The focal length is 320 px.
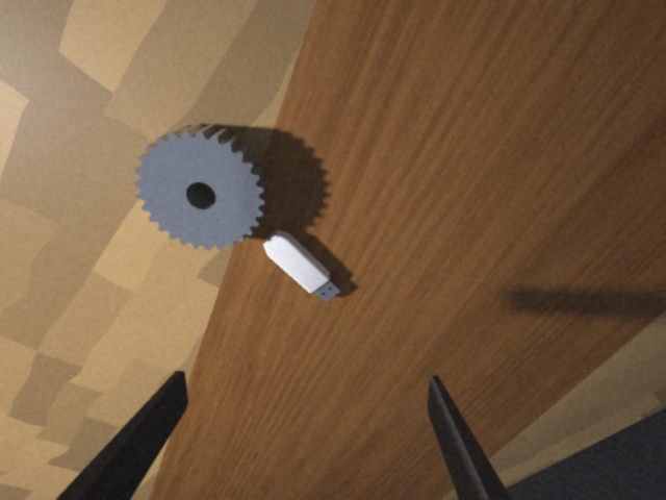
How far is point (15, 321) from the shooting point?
0.638 feet

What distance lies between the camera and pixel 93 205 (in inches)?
6.35

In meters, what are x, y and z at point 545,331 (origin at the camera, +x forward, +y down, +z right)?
(0.224, 0.057, 0.150)

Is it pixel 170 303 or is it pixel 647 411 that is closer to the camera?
pixel 170 303

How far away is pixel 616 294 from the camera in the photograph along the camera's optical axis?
0.210 meters

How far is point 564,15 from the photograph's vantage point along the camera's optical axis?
0.132m

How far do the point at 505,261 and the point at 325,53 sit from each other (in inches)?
5.97

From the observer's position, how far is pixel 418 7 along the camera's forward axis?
0.420ft

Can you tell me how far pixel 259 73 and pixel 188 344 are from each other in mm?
170

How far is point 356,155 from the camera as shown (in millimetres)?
156

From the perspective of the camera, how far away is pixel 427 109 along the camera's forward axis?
14.7cm

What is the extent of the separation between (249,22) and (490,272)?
18.1cm

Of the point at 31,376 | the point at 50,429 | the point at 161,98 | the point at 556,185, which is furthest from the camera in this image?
the point at 50,429

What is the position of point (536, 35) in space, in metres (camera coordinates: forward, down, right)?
(0.135, -0.091, 0.086)

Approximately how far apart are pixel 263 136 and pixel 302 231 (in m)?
0.052

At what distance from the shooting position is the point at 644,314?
8.67 inches
